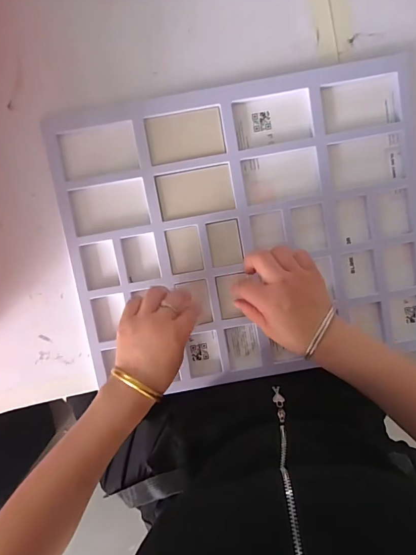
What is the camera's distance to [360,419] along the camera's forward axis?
1.563 ft

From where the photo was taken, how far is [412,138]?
1.499ft

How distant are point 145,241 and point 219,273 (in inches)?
3.92

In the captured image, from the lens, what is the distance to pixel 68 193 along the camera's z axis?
45.4 centimetres

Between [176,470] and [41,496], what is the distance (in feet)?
0.458

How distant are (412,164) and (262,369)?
30.5cm

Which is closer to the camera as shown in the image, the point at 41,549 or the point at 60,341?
the point at 41,549

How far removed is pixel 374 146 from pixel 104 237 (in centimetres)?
34.4

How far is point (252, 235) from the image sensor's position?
1.518ft

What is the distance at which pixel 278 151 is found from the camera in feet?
1.523

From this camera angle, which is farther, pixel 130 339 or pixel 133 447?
pixel 133 447

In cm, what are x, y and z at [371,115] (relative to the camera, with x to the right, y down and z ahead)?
(19.5, -19.2, 46.3)

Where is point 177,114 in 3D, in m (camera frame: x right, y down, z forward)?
(-0.036, -0.189, 0.453)

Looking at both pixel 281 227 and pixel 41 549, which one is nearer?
pixel 41 549

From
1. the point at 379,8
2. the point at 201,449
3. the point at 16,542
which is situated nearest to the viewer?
the point at 16,542

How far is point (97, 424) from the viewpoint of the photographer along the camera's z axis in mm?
375

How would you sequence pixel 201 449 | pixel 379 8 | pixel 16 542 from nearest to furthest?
pixel 16 542 → pixel 201 449 → pixel 379 8

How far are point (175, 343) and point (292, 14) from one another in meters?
0.399

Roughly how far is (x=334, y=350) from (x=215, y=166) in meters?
0.251

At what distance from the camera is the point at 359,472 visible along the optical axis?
1.078ft

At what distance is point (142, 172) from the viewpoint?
0.454 meters

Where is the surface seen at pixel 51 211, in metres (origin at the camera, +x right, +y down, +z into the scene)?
(-0.188, -0.079, 0.458)

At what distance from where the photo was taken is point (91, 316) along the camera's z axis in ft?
1.531
